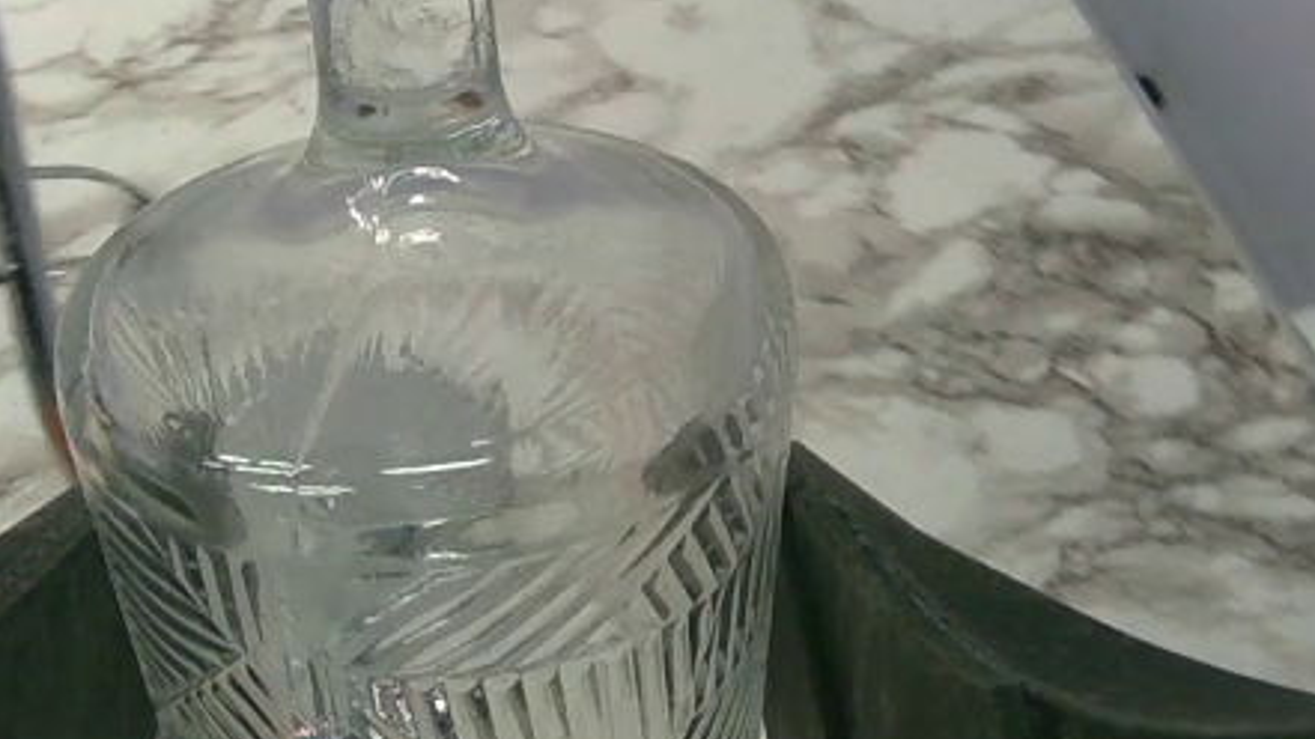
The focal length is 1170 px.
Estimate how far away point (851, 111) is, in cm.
43.5
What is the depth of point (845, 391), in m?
0.373
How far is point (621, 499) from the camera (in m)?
0.094
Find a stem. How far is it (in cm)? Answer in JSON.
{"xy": [395, 1], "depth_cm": 9.1}
